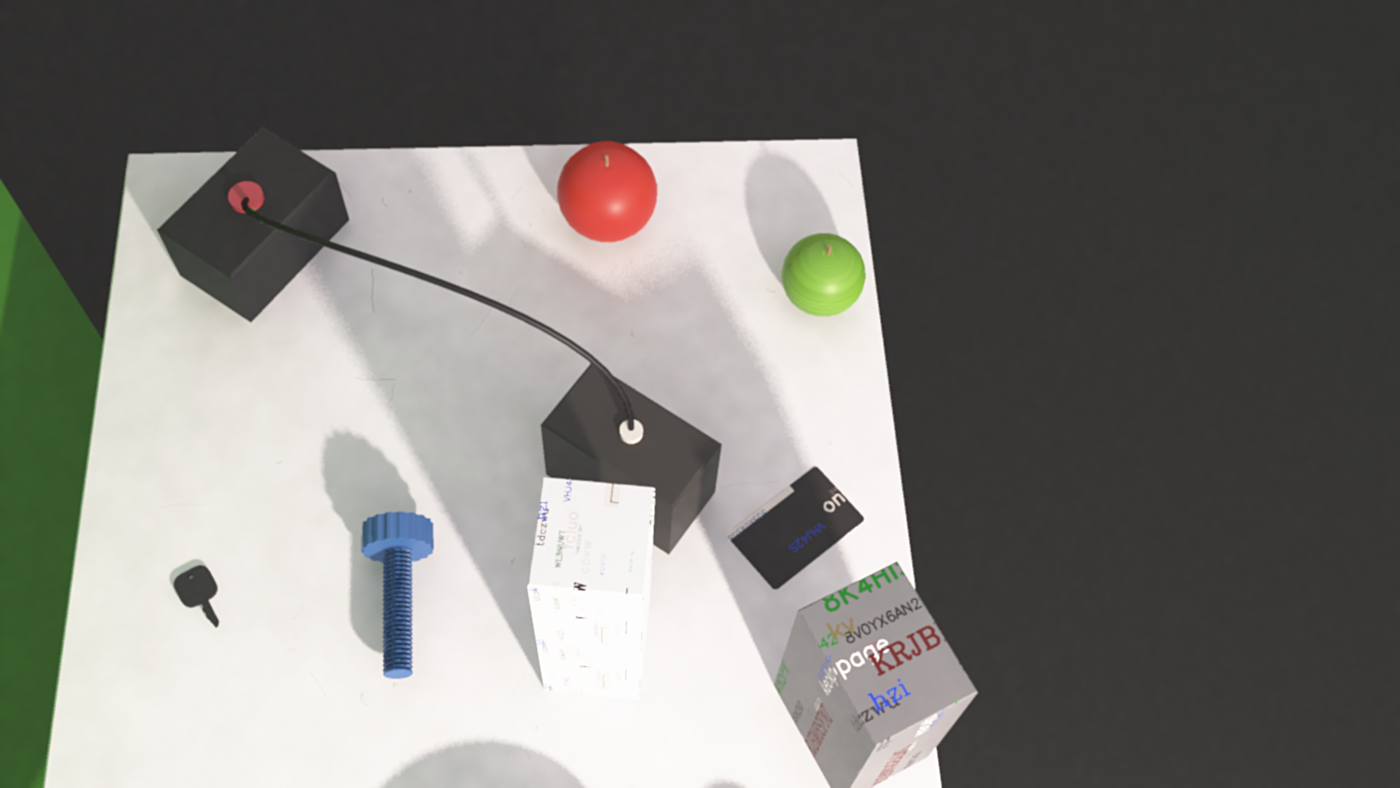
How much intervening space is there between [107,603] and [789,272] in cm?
52.9

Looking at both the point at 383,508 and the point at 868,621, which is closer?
the point at 868,621

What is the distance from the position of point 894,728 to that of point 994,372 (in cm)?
114.3

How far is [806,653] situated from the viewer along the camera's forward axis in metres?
0.89

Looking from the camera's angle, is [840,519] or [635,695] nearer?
[635,695]

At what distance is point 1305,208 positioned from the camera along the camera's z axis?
6.793 ft

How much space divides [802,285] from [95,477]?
20.49 inches

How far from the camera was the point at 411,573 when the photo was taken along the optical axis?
1.01 meters

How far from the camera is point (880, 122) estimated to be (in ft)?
6.90

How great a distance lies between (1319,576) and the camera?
182.4 centimetres

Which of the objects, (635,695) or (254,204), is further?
(254,204)

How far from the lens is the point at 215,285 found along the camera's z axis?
3.591 feet

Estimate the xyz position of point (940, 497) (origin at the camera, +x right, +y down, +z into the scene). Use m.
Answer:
(0.296, 0.127, 1.848)

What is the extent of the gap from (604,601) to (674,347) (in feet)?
1.09

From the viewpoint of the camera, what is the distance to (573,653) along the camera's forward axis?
92.1 centimetres

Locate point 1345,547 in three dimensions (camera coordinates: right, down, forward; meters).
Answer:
(0.792, 0.188, 1.843)

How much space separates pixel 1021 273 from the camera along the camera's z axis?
2001mm
